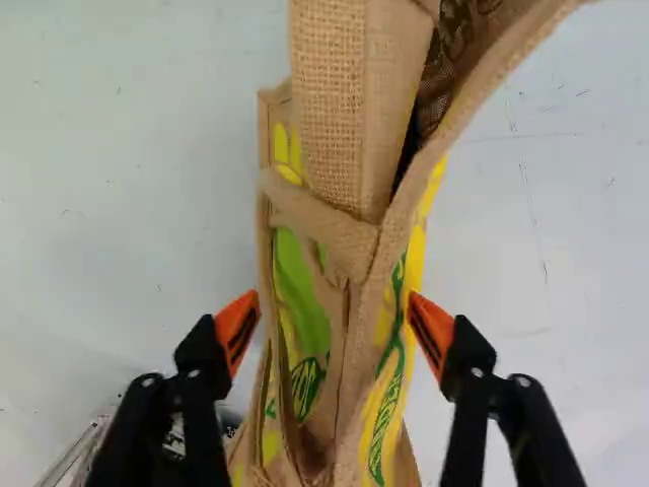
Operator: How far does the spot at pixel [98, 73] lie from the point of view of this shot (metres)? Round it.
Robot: 0.29 metres
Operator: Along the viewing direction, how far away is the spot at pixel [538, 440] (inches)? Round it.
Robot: 3 inches
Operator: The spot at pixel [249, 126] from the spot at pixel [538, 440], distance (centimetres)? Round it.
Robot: 37 centimetres
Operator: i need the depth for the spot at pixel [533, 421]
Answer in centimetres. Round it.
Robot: 9 centimetres
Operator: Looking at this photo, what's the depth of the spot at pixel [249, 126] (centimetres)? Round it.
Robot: 31 centimetres
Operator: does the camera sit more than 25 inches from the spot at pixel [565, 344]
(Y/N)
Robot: N
